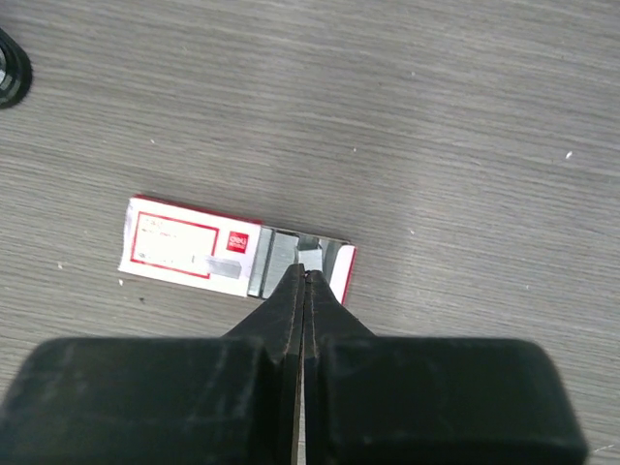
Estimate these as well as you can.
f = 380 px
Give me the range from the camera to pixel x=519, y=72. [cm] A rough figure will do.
approx. 19cm

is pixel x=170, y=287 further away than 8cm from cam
yes

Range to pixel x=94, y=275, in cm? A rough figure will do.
approx. 21cm

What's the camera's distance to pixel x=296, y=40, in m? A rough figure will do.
approx. 0.19m

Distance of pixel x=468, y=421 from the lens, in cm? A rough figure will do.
approx. 3cm

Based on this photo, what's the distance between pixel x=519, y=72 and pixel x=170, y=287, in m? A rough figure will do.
approx. 0.22m

